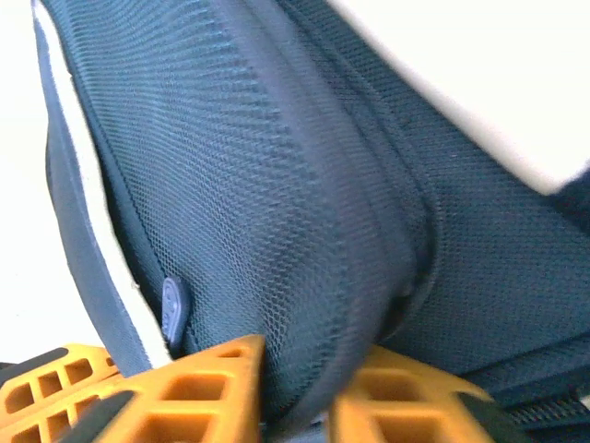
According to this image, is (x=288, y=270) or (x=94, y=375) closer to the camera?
(x=288, y=270)

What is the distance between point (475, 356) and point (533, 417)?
0.02m

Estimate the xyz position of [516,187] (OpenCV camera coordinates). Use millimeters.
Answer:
(50, -7, 81)

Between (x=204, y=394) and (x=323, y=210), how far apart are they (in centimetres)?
4.4

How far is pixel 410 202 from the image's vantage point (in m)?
0.08

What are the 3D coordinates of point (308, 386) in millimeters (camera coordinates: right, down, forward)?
(3, 32, 69)

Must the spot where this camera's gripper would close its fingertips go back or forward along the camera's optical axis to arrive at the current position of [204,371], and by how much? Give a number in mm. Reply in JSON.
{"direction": "back", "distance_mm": 22}

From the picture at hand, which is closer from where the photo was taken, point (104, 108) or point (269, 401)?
point (269, 401)

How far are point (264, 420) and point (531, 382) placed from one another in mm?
61

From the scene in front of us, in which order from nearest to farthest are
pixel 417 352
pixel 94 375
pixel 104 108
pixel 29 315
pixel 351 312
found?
pixel 351 312 < pixel 417 352 < pixel 104 108 < pixel 94 375 < pixel 29 315

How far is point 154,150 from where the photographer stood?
0.11m

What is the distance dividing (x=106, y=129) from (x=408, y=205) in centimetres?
10.6

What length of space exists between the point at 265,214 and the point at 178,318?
0.05 m

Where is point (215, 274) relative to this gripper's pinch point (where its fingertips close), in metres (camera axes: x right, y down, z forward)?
(-0.022, -0.019, 0.004)

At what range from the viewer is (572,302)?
80mm

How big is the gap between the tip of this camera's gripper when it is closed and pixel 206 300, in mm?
29

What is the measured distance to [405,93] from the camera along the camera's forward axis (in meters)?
0.09

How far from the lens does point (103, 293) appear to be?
129mm

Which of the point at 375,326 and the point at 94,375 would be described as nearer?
the point at 375,326

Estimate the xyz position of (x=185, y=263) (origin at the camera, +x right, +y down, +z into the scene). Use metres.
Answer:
(-0.032, 0.013, 0.107)

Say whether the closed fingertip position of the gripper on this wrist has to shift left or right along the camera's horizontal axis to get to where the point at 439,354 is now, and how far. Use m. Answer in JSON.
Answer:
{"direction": "right", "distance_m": 0.035}

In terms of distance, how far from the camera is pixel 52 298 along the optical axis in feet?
1.75

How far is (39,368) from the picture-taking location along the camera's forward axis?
0.17 meters

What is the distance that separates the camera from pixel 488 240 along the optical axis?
8.3 centimetres

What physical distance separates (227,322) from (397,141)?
63 millimetres

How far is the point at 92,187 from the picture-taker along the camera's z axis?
0.413 feet

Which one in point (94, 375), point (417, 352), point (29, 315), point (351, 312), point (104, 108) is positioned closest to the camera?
point (351, 312)
